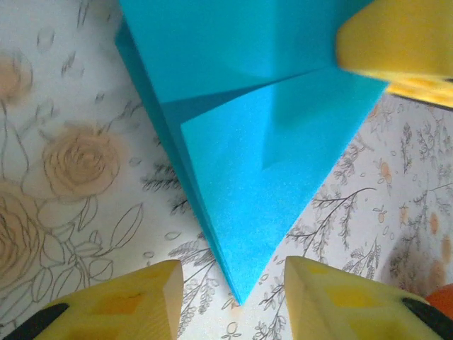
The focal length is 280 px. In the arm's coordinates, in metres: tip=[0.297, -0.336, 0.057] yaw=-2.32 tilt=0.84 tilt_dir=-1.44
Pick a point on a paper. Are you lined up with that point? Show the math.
Paper: at (239, 81)
Spot straight below the gripper: (182, 257)
Offset right in the picture ≈ 0.002 m
Offset up in the picture ≈ 0.068 m
Picture right, in the arm's axes = (cos(yaw), sin(yaw)) = (cos(-2.32), sin(-2.32)) = (-0.681, -0.732)
Picture up, in the arm's axes = (-sin(yaw), cos(yaw)) = (0.732, -0.681)
Move = offset right * picture right + offset up * picture up = 0.002 * (-0.681, -0.732) + 0.068 * (0.732, -0.681) = (0.048, -0.048) m
New position = tip + move = (0.297, -0.336) + (0.048, -0.048) = (0.345, -0.384) m
Distance to move = sqrt(0.048^2 + (-0.048)^2) = 0.068 m
Lined up (within 0.02 m)? 0.068 >= 0.02, so no
